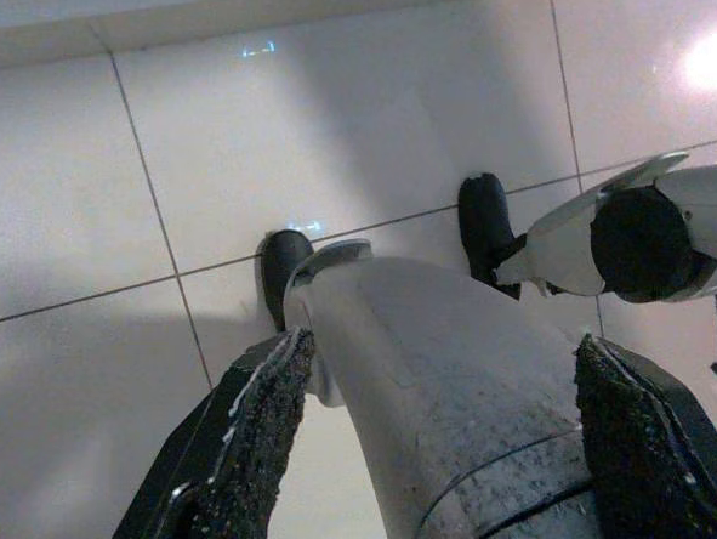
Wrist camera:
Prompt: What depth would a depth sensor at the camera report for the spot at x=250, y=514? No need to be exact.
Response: Maybe 8cm.

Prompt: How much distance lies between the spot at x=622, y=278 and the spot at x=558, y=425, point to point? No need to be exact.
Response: ~29cm

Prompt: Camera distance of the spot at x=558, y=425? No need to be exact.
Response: Roughly 10cm from the viewpoint.

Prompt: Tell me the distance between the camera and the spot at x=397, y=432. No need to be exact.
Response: 12cm from the camera.

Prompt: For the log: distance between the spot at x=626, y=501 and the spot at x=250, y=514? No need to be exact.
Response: I get 6cm.

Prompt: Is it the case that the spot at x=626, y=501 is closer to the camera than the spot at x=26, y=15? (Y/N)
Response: Y

